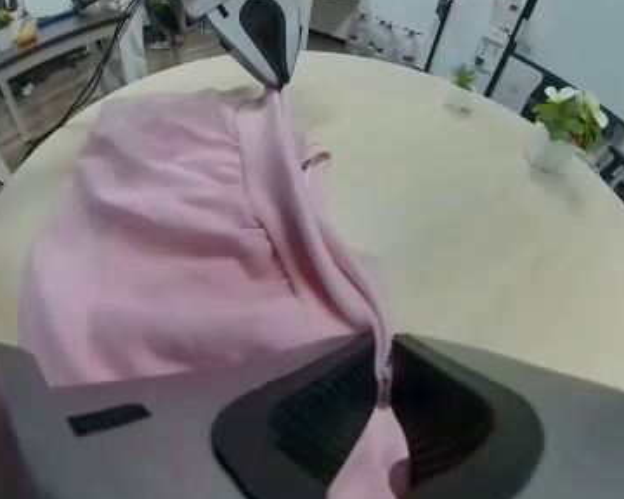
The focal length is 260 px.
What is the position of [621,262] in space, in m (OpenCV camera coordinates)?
(0.414, 0.039, 0.204)

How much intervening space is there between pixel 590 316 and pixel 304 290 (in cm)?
28.0

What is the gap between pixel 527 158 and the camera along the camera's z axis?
1.057 ft

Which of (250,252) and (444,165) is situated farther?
(444,165)

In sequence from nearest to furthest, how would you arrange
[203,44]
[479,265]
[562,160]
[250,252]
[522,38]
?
[250,252] < [479,265] < [562,160] < [522,38] < [203,44]

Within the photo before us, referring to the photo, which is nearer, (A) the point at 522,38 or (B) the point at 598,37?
(B) the point at 598,37

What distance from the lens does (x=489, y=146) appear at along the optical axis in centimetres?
33.6

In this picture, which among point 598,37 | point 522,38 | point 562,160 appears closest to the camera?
point 562,160

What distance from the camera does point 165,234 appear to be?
193 mm

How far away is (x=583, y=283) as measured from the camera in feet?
0.63

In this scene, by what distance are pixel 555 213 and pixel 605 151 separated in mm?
1398

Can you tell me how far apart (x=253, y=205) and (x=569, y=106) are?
435 mm

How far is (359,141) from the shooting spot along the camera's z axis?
0.31 metres

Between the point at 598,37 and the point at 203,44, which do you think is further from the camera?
the point at 203,44

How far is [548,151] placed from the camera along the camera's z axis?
27.3 cm

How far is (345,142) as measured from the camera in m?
0.30

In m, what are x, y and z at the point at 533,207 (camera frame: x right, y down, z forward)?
(0.283, -0.048, 0.258)

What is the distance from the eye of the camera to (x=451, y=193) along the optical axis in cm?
26.3

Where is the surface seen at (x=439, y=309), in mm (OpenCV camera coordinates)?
(94, 48, 183)

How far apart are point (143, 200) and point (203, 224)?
6.4cm

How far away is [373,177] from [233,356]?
0.693 feet

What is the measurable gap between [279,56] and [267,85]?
33 mm

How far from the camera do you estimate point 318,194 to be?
9.25 inches
